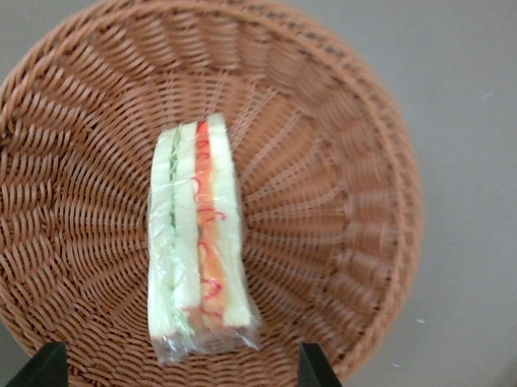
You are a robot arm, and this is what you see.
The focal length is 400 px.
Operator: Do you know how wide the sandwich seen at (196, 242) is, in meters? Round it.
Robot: 0.05 meters
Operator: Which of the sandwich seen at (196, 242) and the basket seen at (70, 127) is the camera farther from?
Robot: the basket
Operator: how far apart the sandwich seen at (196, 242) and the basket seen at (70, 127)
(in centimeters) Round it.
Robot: 15 centimeters
